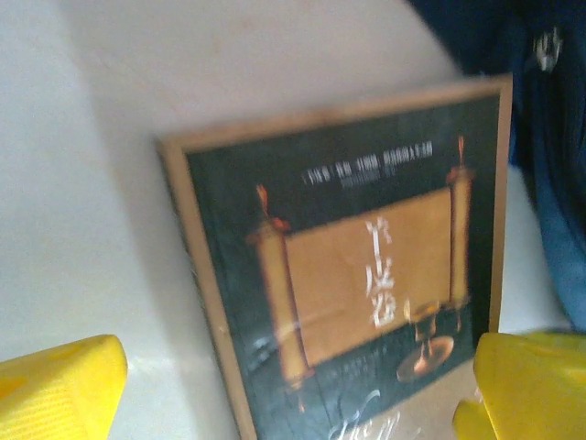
Find the distance between the spot at pixel x=484, y=347 and the camera.
A) 26 centimeters B) 15 centimeters C) 9 centimeters
-> C)
Find which of the spot at pixel x=78, y=358 and the spot at pixel x=124, y=180 lies farther from the camera.
A) the spot at pixel x=124, y=180 B) the spot at pixel x=78, y=358
-> A)
So which is further, the spot at pixel x=61, y=313 or the spot at pixel x=382, y=247?
A) the spot at pixel x=382, y=247 B) the spot at pixel x=61, y=313
-> A)
I'd like to know the distance between the spot at pixel x=124, y=180 and the spot at pixel x=484, y=347.
A) 12 centimeters B) 21 centimeters C) 6 centimeters D) 38 centimeters
-> A)
Give me the range from the camera to the spot at pixel x=271, y=329.
A) 31 centimeters B) 67 centimeters C) 14 centimeters D) 146 centimeters
-> C)
Can you tell how far the spot at pixel x=266, y=146 is from the camera?
A) 18 centimeters B) 13 centimeters
-> B)
